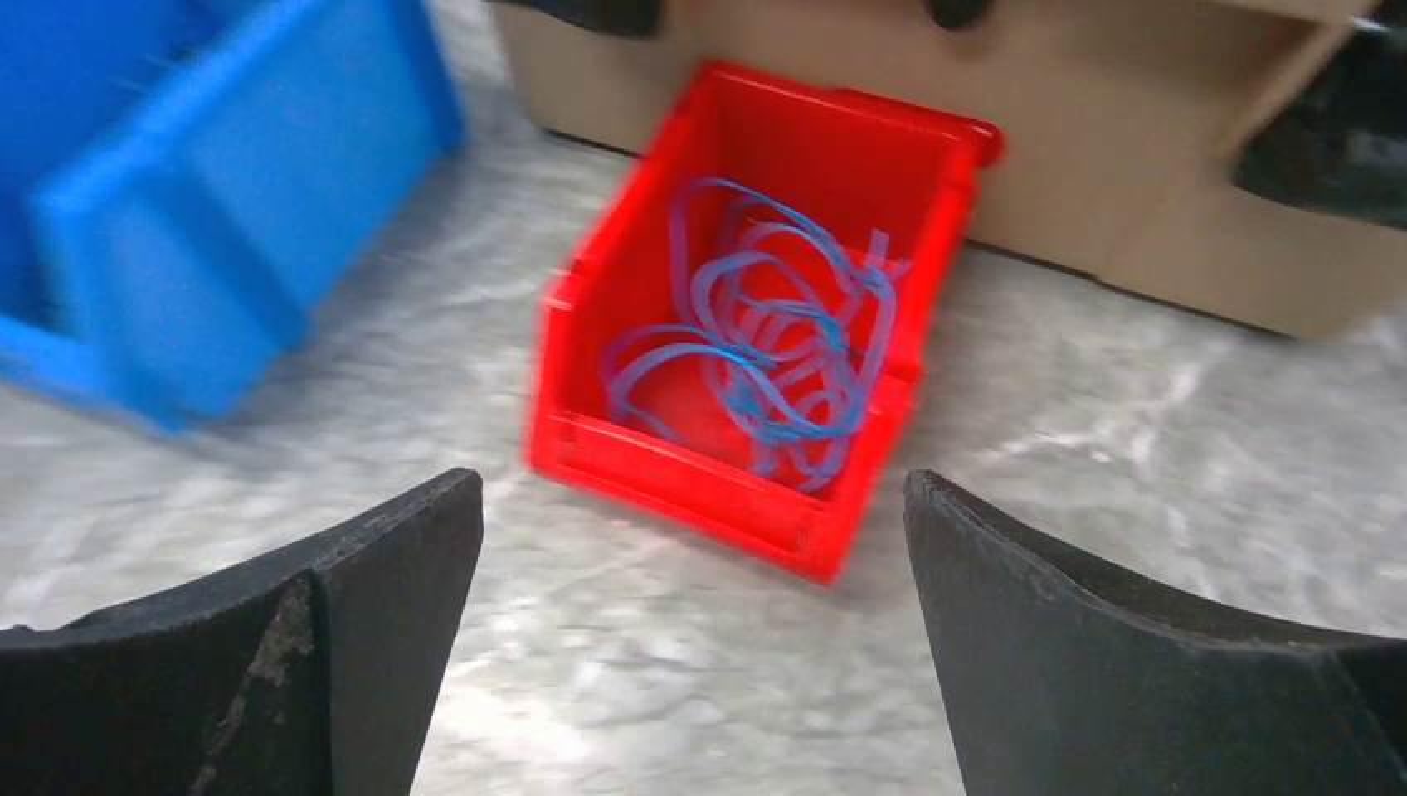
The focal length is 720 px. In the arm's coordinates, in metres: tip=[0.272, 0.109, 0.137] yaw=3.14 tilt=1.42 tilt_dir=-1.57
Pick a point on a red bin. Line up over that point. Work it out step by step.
Red bin: at (861, 158)
Where the gripper would land: (703, 634)
Gap right in the picture ≈ 0.068 m
Gap up in the picture ≈ 0.183 m
Picture right, in the arm's axes = (cos(yaw), sin(yaw)) = (cos(3.14), sin(3.14)) = (-1.000, 0.002)
Picture up, in the arm's axes = (-sin(yaw), cos(yaw)) = (-0.002, -1.000)
Move = gap right * picture right + gap up * picture up = 0.068 * (-1.000, 0.002) + 0.183 * (-0.002, -1.000) = (-0.068, -0.183) m
Target = tip + move = (0.272, 0.109) + (-0.068, -0.183) = (0.204, -0.074) m
Length of the move = sqrt((-0.068)^2 + (-0.183)^2) = 0.195 m
Lined up before moving (within 0.02 m)? 0.195 >= 0.02, so no
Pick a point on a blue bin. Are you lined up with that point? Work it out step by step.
Blue bin: at (226, 128)
Where the gripper would land: (703, 634)
Gap right in the picture ≈ -0.168 m
Gap up in the picture ≈ 0.151 m
Picture right, in the arm's axes = (cos(yaw), sin(yaw)) = (cos(3.14), sin(3.14)) = (-1.000, 0.002)
Picture up, in the arm's axes = (-sin(yaw), cos(yaw)) = (-0.002, -1.000)
Move = gap right * picture right + gap up * picture up = -0.168 * (-1.000, 0.002) + 0.151 * (-0.002, -1.000) = (0.168, -0.151) m
Target = tip + move = (0.272, 0.109) + (0.168, -0.151) = (0.440, -0.042) m
Length of the move = sqrt(0.168^2 + (-0.151)^2) = 0.226 m
Lined up (within 0.02 m)? 0.226 >= 0.02, so no
